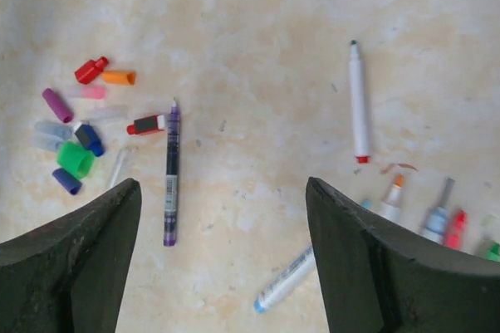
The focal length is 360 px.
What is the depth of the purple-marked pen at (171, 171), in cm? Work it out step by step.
True span ~ 12.3 cm
Endpoints: (169, 246), (174, 100)
Span in the image = sqrt((174 - 169)**2 + (246 - 100)**2) = 146 px
Depth = focal length * true span / span in the image = 360 * 12.3 / 146 = 30.3 cm
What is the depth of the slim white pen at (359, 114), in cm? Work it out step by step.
True span ~ 8.6 cm
Endpoints: (355, 41), (363, 162)
Span in the image = sqrt((363 - 355)**2 + (162 - 41)**2) = 121 px
Depth = focal length * true span / span in the image = 360 * 8.6 / 121 = 25.6 cm
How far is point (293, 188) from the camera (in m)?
0.265
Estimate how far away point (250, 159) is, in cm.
28.0
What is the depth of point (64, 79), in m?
0.364
